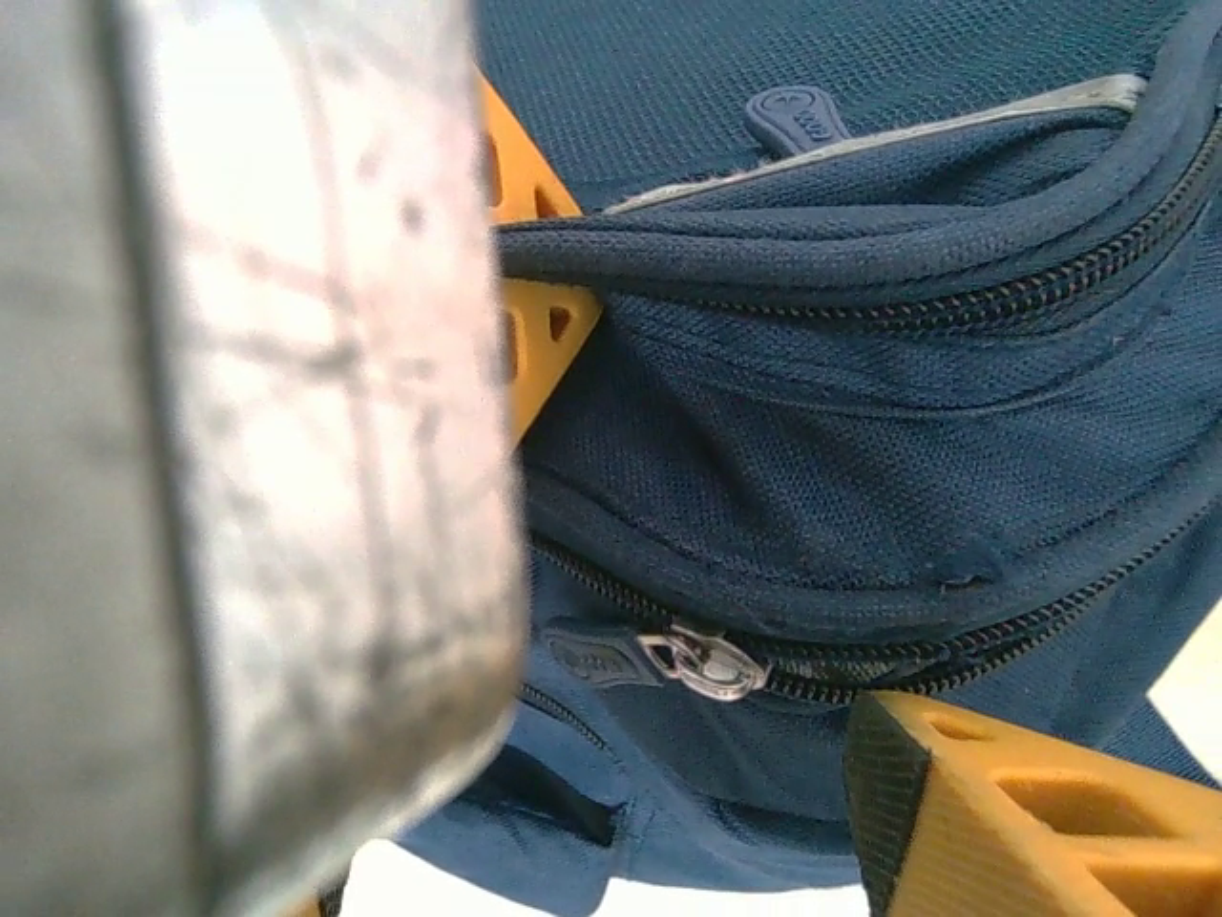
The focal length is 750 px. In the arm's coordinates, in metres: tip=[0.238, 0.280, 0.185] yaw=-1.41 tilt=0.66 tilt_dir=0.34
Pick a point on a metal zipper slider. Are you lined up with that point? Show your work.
Metal zipper slider: pixel (701, 660)
Going straight down, the gripper lands at: (642, 689)
Gap right in the image ≈ 0.011 m
Gap up in the image ≈ 0.006 m
Image right, in the arm's axes = (cos(yaw), sin(yaw)) = (cos(-1.41), sin(-1.41)) = (0.160, -0.987)
Image up, in the arm's axes = (-sin(yaw), cos(yaw)) = (0.987, 0.160)
Move = gap right × image right + gap up × image up = 0.011 × (0.160, -0.987) + 0.006 × (0.987, 0.160) = (0.008, -0.010) m
Target = tip + move = (0.238, 0.280) + (0.008, -0.010) = (0.246, 0.270) m
Length of the move = √(0.008² + (-0.010)²) = 0.013 m
Lined up (within 0.02 m)? 0.013 < 0.02, so yes
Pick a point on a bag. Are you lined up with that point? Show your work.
Bag: pixel (881, 430)
Going straight down, the gripper lands at: (642, 689)
Gap right in the image ≈ 0.034 m
Gap up in the image ≈ 0.036 m
Image right, in the arm's axes = (cos(yaw), sin(yaw)) = (cos(-1.41), sin(-1.41)) = (0.160, -0.987)
Image up, in the arm's axes = (-sin(yaw), cos(yaw)) = (0.987, 0.160)
Move = gap right × image right + gap up × image up = 0.034 × (0.160, -0.987) + 0.036 × (0.987, 0.160) = (0.041, -0.028) m
Target = tip + move = (0.238, 0.280) + (0.041, -0.028) = (0.279, 0.252) m
Length of the move = √(0.041² + (-0.028)²) = 0.050 m
Lined up (within 0.02 m)? 0.050 ≥ 0.02, so no
